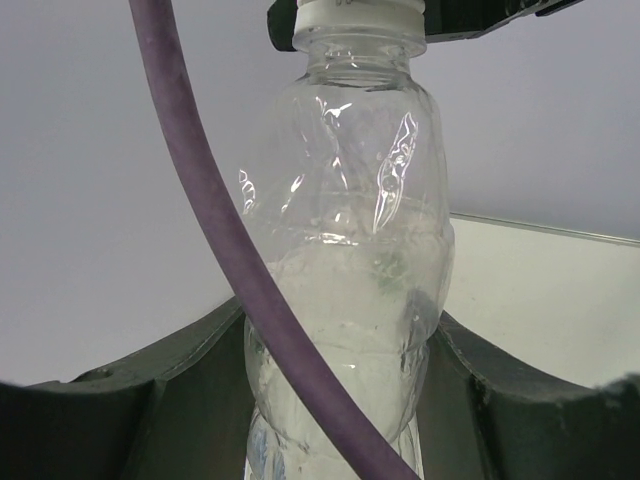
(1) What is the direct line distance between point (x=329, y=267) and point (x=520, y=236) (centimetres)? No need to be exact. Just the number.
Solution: 80
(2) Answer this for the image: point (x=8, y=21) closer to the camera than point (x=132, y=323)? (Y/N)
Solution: Y
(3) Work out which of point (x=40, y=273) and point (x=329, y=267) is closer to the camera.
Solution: point (x=329, y=267)
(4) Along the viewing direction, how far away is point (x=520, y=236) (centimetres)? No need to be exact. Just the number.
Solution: 80
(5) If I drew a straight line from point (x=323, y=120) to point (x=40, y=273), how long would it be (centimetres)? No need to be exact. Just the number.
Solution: 65
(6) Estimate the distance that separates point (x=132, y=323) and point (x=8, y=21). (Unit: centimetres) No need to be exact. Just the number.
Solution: 44
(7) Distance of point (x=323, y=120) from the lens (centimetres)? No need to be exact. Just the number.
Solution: 9
